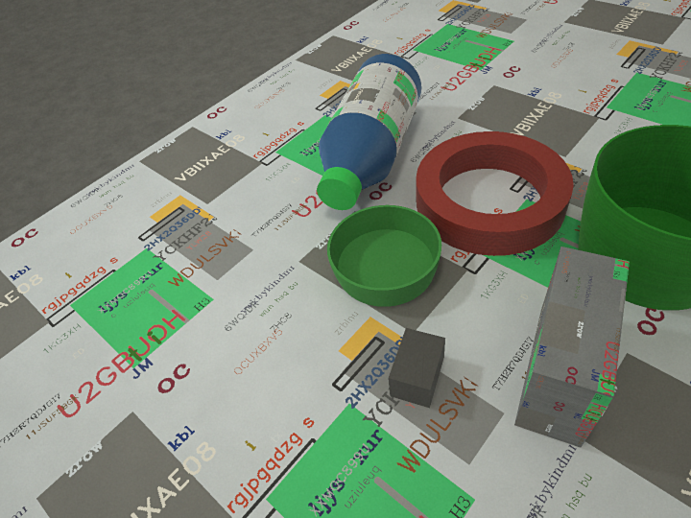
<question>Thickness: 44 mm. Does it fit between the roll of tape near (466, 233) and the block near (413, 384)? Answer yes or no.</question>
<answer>yes</answer>
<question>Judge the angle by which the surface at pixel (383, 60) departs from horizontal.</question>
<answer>~1°</answer>
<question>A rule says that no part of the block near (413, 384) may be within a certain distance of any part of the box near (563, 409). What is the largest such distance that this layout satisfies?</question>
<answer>~45 mm</answer>
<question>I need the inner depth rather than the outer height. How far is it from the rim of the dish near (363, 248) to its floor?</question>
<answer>~20 mm</answer>
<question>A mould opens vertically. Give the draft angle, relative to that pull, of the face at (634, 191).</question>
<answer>~8°</answer>
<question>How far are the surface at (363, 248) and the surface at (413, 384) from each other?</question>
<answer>~121 mm</answer>
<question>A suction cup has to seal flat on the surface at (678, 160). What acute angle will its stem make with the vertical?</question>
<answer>~86°</answer>
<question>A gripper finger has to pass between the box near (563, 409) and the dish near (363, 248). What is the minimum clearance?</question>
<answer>~67 mm</answer>
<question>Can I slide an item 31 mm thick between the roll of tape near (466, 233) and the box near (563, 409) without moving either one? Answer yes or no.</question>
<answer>yes</answer>
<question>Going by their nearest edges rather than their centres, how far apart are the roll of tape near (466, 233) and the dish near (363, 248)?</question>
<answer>~7 mm</answer>
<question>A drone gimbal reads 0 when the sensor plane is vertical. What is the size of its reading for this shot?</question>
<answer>~49°</answer>
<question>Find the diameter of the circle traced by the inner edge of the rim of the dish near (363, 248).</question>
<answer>~72 mm</answer>
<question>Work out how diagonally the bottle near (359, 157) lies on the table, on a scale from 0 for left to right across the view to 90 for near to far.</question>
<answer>~72°</answer>
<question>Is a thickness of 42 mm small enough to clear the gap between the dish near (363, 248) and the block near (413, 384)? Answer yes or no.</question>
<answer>no</answer>
